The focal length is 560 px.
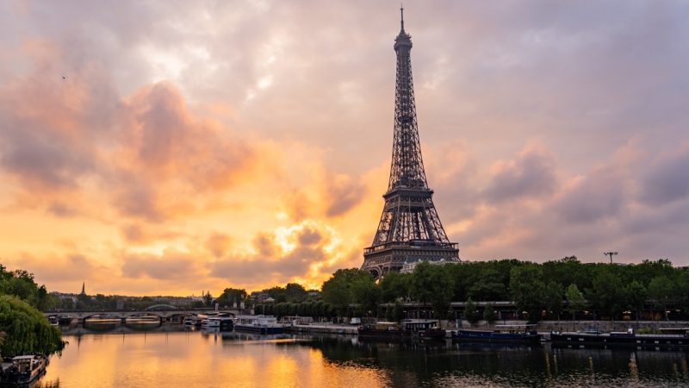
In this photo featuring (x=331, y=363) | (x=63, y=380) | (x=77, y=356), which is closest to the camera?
(x=63, y=380)

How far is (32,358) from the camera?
5203 centimetres

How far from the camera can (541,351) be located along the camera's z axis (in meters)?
72.4

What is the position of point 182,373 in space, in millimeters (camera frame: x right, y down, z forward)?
(-17576, 19441, 61125)

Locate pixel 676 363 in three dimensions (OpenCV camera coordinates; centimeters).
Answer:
(3361, 1713, 5716)

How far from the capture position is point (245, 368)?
6500 cm

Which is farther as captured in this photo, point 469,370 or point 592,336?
point 592,336

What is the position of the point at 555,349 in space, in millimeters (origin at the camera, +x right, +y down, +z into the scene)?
(27553, 20341, 73875)

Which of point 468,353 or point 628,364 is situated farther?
point 468,353

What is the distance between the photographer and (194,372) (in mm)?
62438

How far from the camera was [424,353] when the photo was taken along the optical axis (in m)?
73.8

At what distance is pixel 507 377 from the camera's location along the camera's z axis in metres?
53.0

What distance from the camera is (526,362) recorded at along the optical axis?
62.2m

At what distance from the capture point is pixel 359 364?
65438 millimetres

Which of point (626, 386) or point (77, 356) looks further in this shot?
point (77, 356)

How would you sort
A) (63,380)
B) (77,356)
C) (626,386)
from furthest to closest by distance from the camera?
(77,356)
(63,380)
(626,386)

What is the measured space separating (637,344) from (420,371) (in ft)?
111

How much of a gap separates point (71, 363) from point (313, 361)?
30.5 m

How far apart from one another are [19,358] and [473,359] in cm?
4720

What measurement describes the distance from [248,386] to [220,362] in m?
20.6

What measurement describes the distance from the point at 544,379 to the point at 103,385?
1610 inches

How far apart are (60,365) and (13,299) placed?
19719 mm

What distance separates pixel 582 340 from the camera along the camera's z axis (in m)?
77.9
